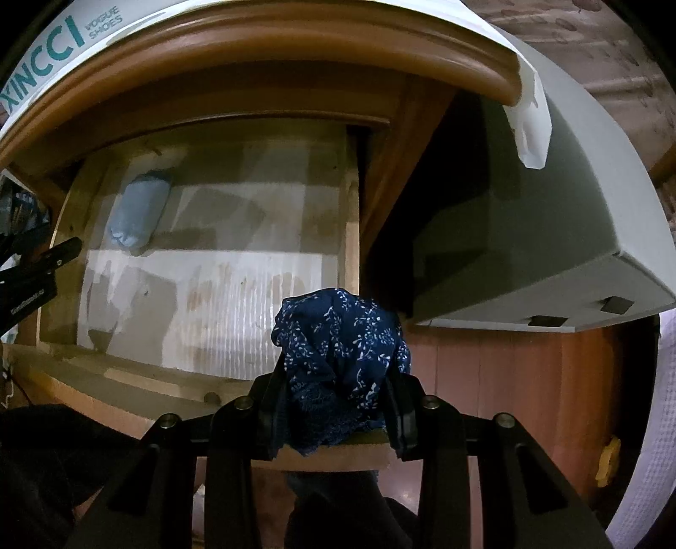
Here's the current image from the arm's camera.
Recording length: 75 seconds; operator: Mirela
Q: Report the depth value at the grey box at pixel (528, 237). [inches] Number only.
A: 6.5
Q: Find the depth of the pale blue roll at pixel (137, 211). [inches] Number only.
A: 8.2
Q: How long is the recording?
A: The recording is 75 seconds long.
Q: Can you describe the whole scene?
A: A gripper with black jaws is holding a bunched navy cloth with a white floral print near a wooden drawer, which has a pale blue bundle inside. The drawer is part of a brown wooden piece of furniture with a white box on top, marked XINCCI. To the right are a large pale grey box-like object and a reddish-brown floor.
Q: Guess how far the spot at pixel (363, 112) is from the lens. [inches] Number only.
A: 5.2
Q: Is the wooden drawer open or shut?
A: The wooden drawer is open.
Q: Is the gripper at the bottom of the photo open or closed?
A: Closed around an item
